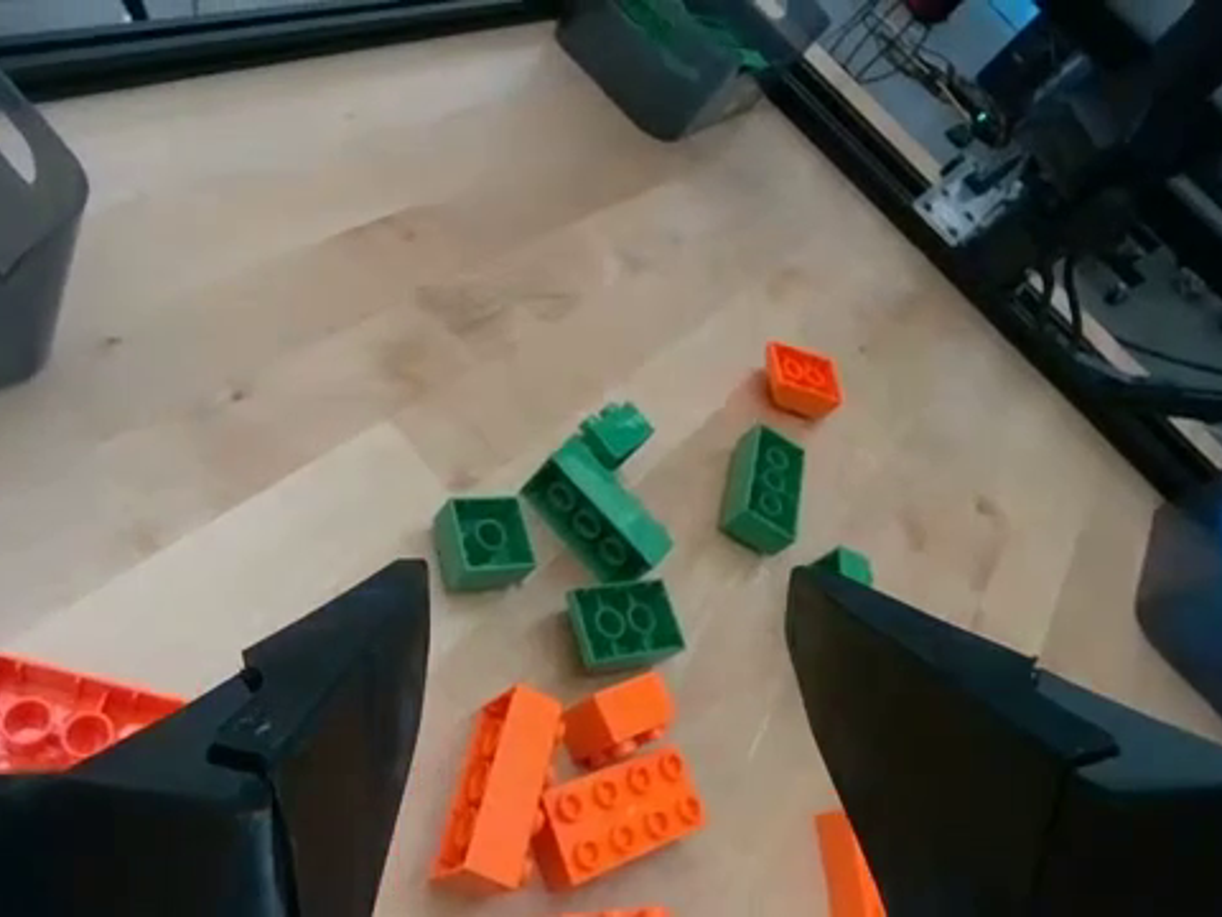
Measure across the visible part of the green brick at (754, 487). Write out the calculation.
Real size ≈ 3.9 cm
Edge pixels: (726, 484), (797, 494)
Size in pixels = √((797 − 726)² + (494 − 484)²) = 72 px
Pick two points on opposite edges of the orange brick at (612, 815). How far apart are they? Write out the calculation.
Real size ≈ 3.1 cm
Edge pixels: (596, 773), (629, 859)
Size in pixels = √((629 − 596)² + (859 − 773)²) = 92 px
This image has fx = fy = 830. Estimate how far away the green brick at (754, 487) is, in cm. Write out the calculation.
Depth = focal length × real size ÷ size in pixels = 830 × 3.9 ÷ 72 = 45.0 cm
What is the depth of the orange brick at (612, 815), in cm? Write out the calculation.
Depth = focal length × real size ÷ size in pixels = 830 × 3.1 ÷ 92 = 28.0 cm
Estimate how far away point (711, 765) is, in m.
0.35
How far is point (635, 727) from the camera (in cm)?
30.5
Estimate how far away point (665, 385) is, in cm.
46.2
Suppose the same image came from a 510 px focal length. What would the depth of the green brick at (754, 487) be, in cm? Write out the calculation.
Depth = focal length × real size ÷ size in pixels = 510 × 3.9 ÷ 72 = 27.6 cm
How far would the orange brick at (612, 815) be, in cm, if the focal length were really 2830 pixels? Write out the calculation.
Depth = focal length × real size ÷ size in pixels = 2830 × 3.1 ÷ 92 = 95.4 cm
